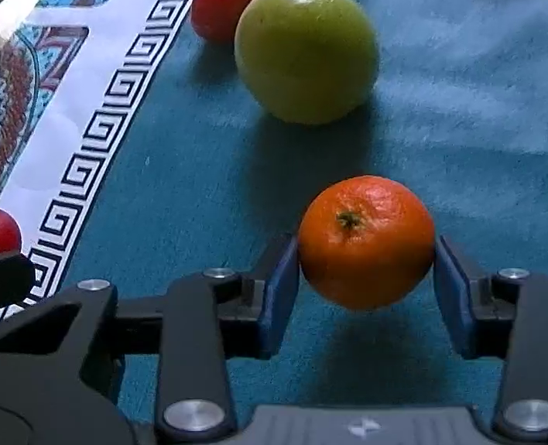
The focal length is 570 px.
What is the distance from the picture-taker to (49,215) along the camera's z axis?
0.845 feet

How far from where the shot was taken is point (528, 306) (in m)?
0.085

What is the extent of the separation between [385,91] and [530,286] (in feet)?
0.477

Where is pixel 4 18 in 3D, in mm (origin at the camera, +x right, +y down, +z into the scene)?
(-382, -259, 701)

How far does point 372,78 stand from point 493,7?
0.232 ft

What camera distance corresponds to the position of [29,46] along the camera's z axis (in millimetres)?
324

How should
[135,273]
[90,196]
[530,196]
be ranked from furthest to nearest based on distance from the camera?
1. [90,196]
2. [135,273]
3. [530,196]

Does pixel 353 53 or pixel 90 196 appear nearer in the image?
pixel 353 53

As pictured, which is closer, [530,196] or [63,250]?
[530,196]

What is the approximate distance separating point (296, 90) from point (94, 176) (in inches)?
4.36

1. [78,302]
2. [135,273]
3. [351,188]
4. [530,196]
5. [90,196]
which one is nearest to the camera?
[78,302]

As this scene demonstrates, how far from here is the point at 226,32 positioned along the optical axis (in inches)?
10.03

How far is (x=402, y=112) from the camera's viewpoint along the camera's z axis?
0.217m

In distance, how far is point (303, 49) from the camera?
7.63 inches

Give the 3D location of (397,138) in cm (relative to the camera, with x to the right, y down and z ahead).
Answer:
(4.6, -3.1, 21.2)

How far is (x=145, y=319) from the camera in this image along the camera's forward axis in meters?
0.097

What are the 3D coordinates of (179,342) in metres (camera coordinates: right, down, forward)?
(-0.014, 0.018, 0.082)

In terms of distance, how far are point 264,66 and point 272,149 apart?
1.54 inches

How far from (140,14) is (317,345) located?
209mm

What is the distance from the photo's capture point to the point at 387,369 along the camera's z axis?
0.178m

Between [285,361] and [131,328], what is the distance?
0.336ft

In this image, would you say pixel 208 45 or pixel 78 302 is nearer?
pixel 78 302

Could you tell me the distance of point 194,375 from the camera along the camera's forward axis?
74mm
